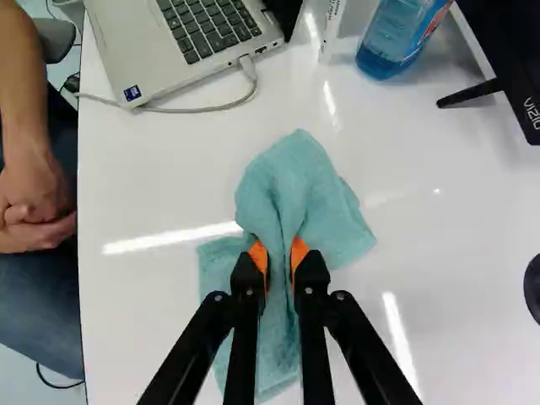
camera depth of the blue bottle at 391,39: 20.6 centimetres
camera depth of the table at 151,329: 19.8 centimetres
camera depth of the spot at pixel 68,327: 36.6 centimetres
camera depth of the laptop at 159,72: 24.5 centimetres
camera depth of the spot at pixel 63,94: 117.7 centimetres
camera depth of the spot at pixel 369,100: 25.0 centimetres
